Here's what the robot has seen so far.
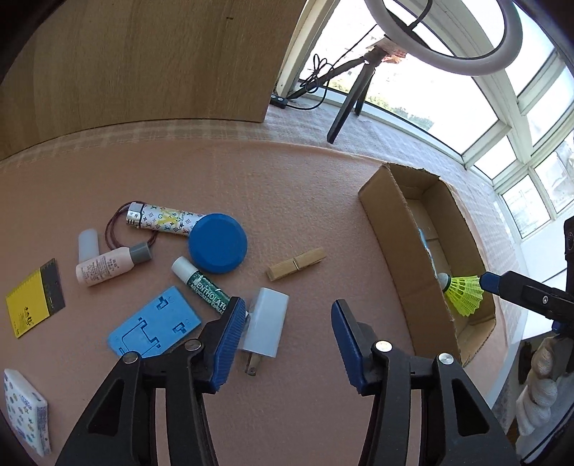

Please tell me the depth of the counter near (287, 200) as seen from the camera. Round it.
The camera sees the counter near (287, 200) at a depth of 9 inches.
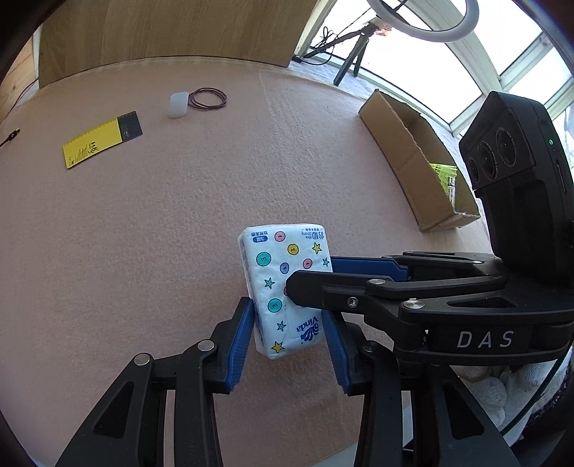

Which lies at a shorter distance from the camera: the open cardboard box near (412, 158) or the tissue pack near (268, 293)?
In this photo, of the open cardboard box near (412, 158) and the tissue pack near (268, 293), the one closer to the camera is the tissue pack.
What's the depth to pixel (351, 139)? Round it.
The camera is separated from pixel (351, 139) by 12 inches.
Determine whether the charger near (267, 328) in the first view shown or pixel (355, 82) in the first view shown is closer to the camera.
Of the charger near (267, 328) in the first view shown and pixel (355, 82) in the first view shown, the shallower in depth is the charger near (267, 328) in the first view shown.
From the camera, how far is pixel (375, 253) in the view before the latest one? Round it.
Relative to the camera, pixel (375, 253) in the view before the latest one sits at a depth of 10 inches.
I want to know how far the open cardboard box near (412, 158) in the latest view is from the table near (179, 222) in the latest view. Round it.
distance from the open cardboard box near (412, 158) in the latest view to the table near (179, 222) in the latest view is roughly 12 inches
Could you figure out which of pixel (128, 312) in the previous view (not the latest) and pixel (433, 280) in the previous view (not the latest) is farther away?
In terms of distance to the camera, between pixel (128, 312) in the previous view (not the latest) and pixel (433, 280) in the previous view (not the latest) the larger belongs to pixel (433, 280) in the previous view (not the latest).
